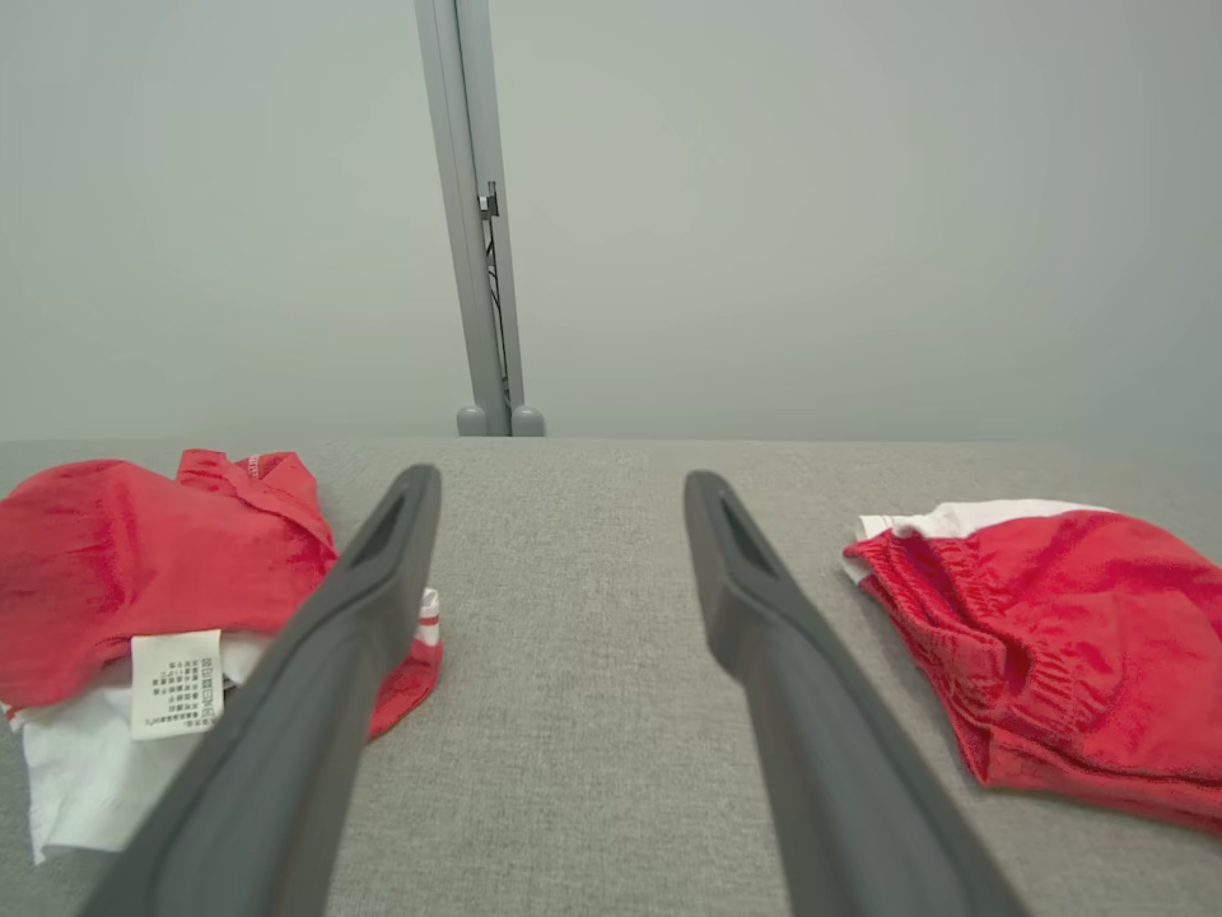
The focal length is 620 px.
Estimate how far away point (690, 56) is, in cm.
54.0
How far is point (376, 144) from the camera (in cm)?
61.9
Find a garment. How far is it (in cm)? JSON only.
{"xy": [1101, 653], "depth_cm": 20.8}
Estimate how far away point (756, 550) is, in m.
0.09
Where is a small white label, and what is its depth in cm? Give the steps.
Pixel: (173, 660)
Edges: (174, 634), (178, 735)
Apparent span = √((178 − 174)² + (735 − 634)²) = 101 px
Physical span ≈ 3.0 cm
Distance = focal length × physical span / apparent span = 620 × 3.0 / 101 = 18.4 cm
